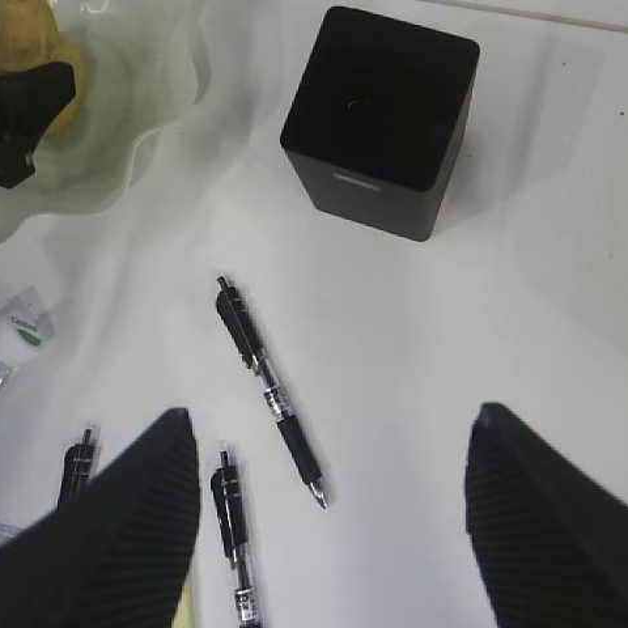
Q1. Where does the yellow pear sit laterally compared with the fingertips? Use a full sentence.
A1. With respect to the gripper tips, the lateral displacement of the yellow pear is 15.8 centimetres to the left.

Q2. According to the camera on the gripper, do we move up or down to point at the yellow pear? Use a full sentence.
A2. To be aimed dead at the yellow pear, I should move in my camera view up.

